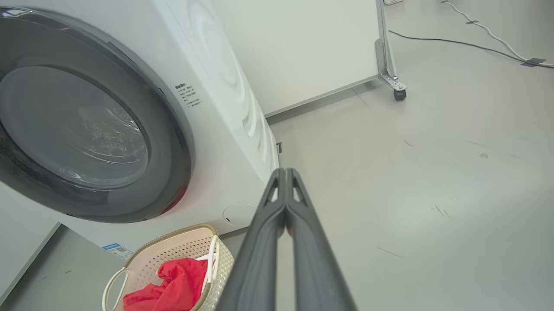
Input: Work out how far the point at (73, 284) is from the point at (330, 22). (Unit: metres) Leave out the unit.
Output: 1.458
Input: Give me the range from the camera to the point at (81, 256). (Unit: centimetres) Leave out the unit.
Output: 92.1
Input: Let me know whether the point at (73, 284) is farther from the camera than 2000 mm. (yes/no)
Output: no
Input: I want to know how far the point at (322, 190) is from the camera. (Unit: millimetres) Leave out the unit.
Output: 681
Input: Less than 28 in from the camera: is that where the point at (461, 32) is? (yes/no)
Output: no
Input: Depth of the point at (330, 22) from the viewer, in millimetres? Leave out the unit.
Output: 819
